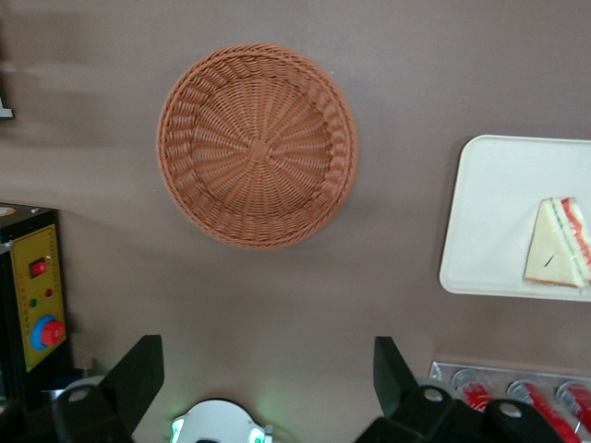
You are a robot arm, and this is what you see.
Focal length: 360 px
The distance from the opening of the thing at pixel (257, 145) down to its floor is 4 centimetres.
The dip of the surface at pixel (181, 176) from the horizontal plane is 60 deg.
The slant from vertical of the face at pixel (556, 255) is 3 deg.
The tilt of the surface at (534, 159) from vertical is 89 deg.
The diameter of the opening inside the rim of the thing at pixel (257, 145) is 27 centimetres.
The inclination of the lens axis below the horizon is 74 deg.
